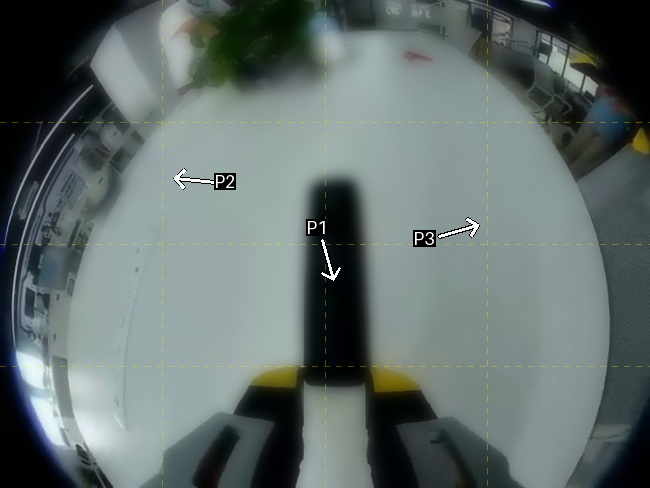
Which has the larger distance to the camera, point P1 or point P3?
Point P3
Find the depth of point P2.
10.0 inches
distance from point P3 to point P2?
15.9 inches
